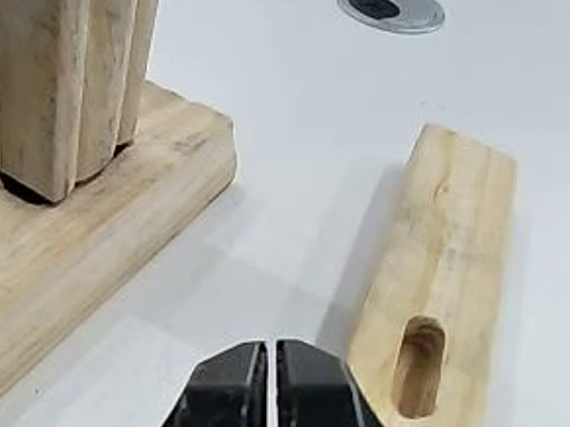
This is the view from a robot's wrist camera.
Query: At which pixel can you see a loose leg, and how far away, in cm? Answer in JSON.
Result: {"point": [449, 239], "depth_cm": 18}
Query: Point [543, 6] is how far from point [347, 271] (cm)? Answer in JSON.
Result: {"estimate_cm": 25}
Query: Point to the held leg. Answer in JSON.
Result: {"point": null}
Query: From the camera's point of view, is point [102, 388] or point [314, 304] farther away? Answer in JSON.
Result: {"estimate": "point [314, 304]"}
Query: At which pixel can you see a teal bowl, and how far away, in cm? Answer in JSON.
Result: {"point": null, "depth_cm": null}
